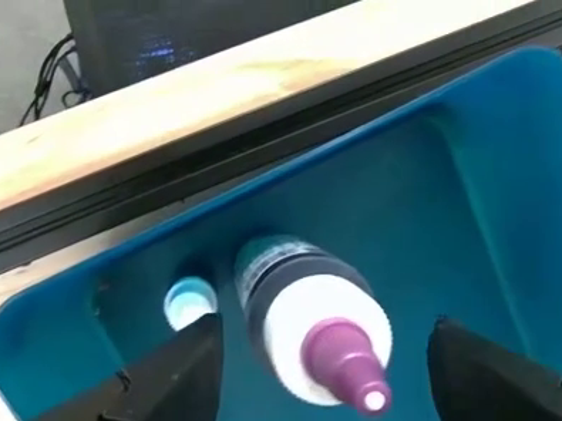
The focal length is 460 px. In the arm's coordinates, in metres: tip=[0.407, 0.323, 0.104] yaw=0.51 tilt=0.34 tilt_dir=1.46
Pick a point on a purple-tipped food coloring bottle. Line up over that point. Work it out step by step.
Purple-tipped food coloring bottle: at (315, 332)
Spot straight below the gripper: (335, 340)
Gap right in the image: about -0.007 m
Gap up in the image: about 0.004 m
Image right, in the arm's axes = (cos(yaw), sin(yaw)) = (cos(0.51), sin(0.51)) = (0.873, 0.488)
Image up, in the arm's axes = (-sin(yaw), cos(yaw)) = (-0.488, 0.873)
Move = gap right * image right + gap up * image up = -0.007 * (0.873, 0.488) + 0.004 * (-0.488, 0.873) = (-0.008, 0.000) m
Goal = tip + move = (0.407, 0.323) + (-0.008, 0.000) = (0.399, 0.323) m
Distance to move = sqrt((-0.008)^2 + 0.000^2) = 0.008 m
Already lined up (within 0.02 m)? 0.008 < 0.02, so yes
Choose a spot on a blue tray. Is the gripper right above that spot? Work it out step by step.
Blue tray: at (502, 214)
Spot straight below the gripper: (335, 340)
Gap right in the image: about 0.095 m
Gap up in the image: about 0.032 m
Image right, in the arm's axes = (cos(yaw), sin(yaw)) = (cos(0.51), sin(0.51)) = (0.873, 0.488)
Image up, in the arm's axes = (-sin(yaw), cos(yaw)) = (-0.488, 0.873)
Move = gap right * image right + gap up * image up = 0.095 * (0.873, 0.488) + 0.032 * (-0.488, 0.873) = (0.067, 0.074) m
Goal = tip + move = (0.407, 0.323) + (0.067, 0.074) = (0.474, 0.397) m
Distance to move = sqrt(0.067^2 + 0.074^2) = 0.100 m
Lined up (within 0.02 m)? 0.100 >= 0.02, so no
